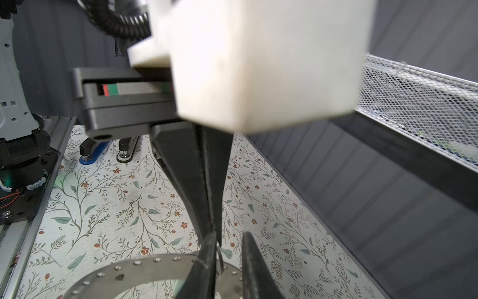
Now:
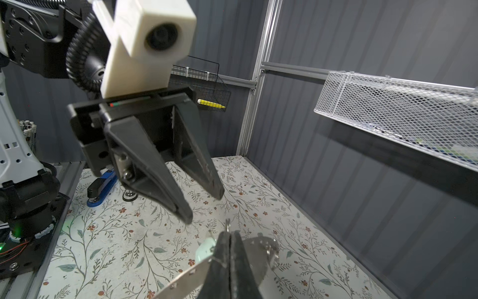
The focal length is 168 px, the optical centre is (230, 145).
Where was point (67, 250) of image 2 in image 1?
[61, 204]
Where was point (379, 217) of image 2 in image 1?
[363, 200]
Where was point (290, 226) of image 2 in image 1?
[279, 201]
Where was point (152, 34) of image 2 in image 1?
moved
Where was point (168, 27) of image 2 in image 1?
moved
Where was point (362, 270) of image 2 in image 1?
[339, 244]
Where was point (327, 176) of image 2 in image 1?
[321, 158]
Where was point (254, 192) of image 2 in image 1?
[247, 166]
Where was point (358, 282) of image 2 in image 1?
[333, 254]
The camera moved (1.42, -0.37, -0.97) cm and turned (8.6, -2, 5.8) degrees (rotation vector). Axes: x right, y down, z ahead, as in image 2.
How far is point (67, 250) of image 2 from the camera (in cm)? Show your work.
In image 1: (61, 204)
Lens distortion: small, but non-square pixels can throw off triangulation
Depth by eye ≈ 37.4 cm
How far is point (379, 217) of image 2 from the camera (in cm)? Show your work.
In image 1: (363, 200)
Lens distortion: small
With the camera's turn undone = (363, 200) rotated by (-8.6, 2, -5.8) degrees = (388, 216)
Shift in x = 388 − 379 = 9 px, too small to triangulate
Depth by eye ≈ 46.9 cm
